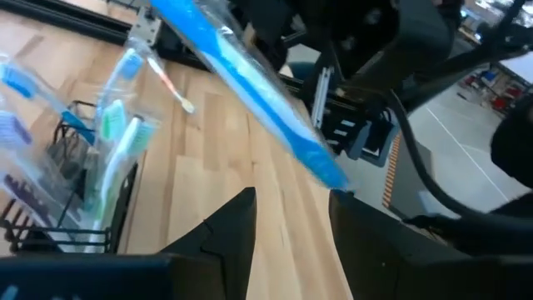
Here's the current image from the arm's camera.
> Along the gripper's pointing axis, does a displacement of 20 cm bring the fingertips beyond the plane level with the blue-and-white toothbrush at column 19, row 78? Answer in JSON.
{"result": true}
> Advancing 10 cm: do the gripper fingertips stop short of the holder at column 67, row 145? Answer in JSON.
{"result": true}
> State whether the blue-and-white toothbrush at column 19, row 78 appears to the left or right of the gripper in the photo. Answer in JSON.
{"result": "left"}
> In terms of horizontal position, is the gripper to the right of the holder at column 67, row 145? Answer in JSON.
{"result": true}
